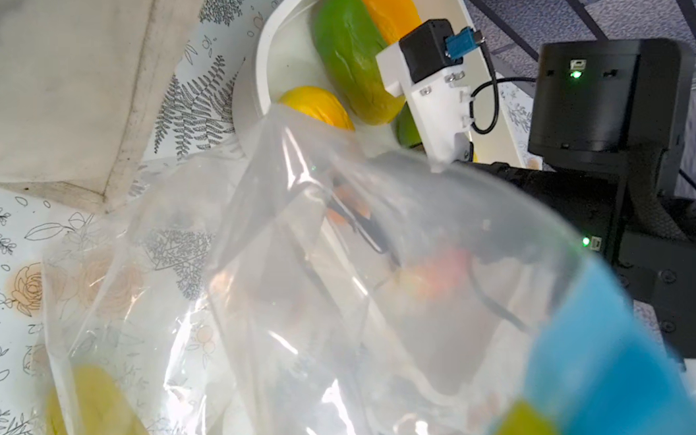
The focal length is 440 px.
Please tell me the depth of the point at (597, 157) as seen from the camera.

247 mm.

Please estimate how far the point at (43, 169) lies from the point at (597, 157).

281 mm.

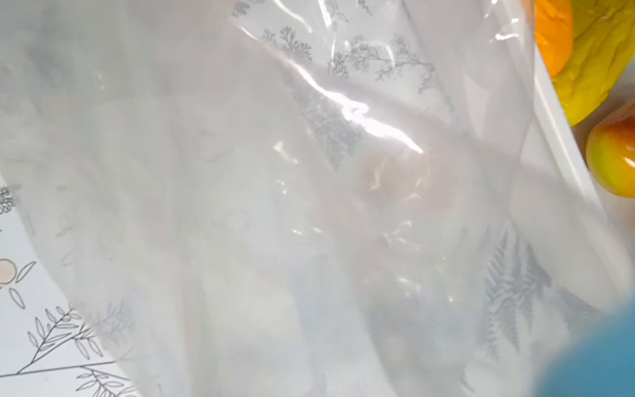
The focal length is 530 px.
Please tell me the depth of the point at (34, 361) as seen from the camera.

207 mm.

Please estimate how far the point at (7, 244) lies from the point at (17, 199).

17 mm.

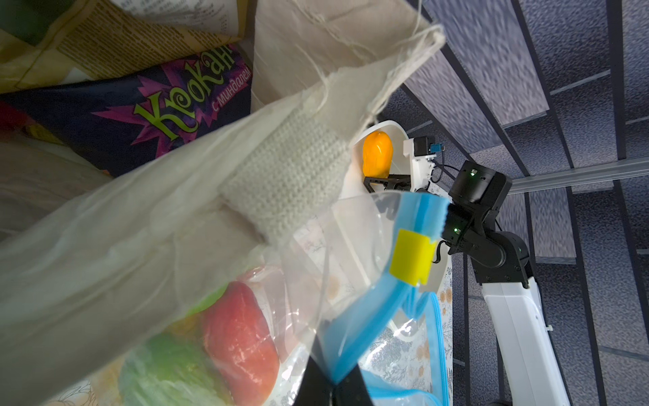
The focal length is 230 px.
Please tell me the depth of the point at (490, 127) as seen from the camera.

530 mm.

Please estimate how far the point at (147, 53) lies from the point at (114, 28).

20 mm.

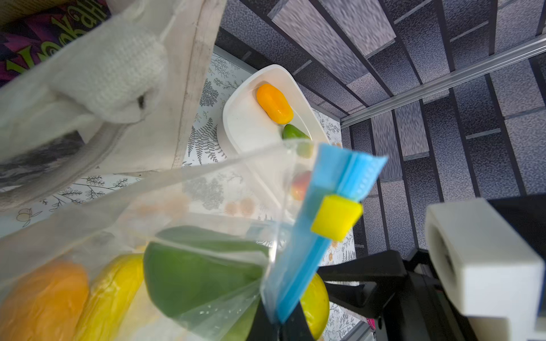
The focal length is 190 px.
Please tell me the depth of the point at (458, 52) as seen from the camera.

550 mm.

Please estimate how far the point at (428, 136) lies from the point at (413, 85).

181 mm.

